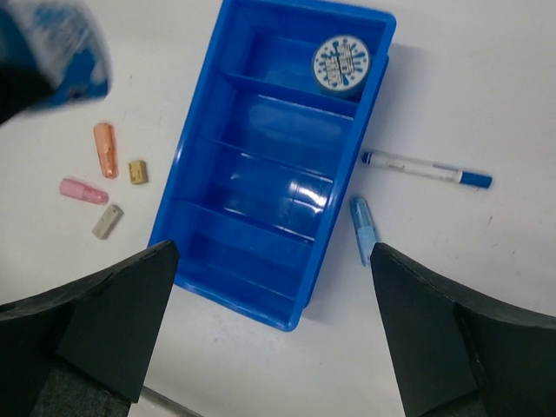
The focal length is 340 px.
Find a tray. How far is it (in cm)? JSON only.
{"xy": [261, 174], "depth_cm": 45.5}
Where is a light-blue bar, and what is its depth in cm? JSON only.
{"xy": [363, 228], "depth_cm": 41.2}
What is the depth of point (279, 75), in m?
0.456
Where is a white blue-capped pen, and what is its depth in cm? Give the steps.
Position in the image: (426, 168)
Edge pixels: (363, 156), (491, 182)
Apparent size = √((491 - 363)² + (182 - 156)²) = 131 px
Actual size ≈ 14.6 cm
Distance from the camera = focal length × actual size / apparent size = 340 × 14.6 / 131 = 37.9 cm
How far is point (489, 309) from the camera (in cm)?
7.6
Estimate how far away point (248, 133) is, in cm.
46.2
